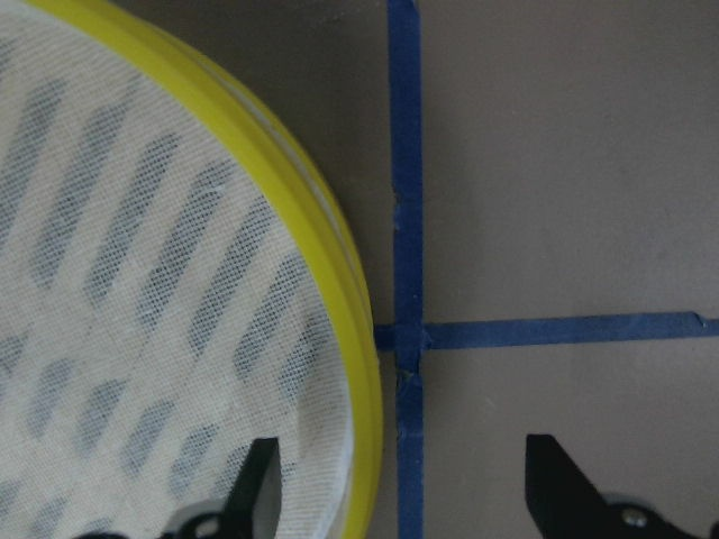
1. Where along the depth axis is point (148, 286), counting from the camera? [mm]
151 mm
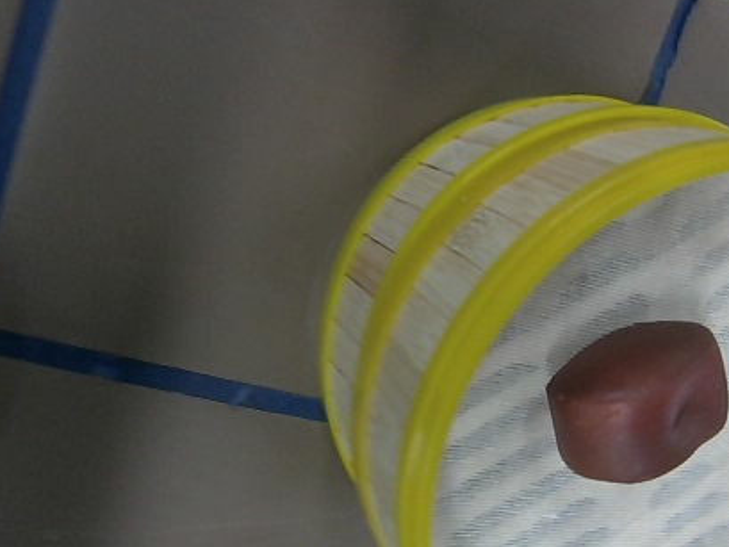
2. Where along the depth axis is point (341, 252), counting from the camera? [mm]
346 mm
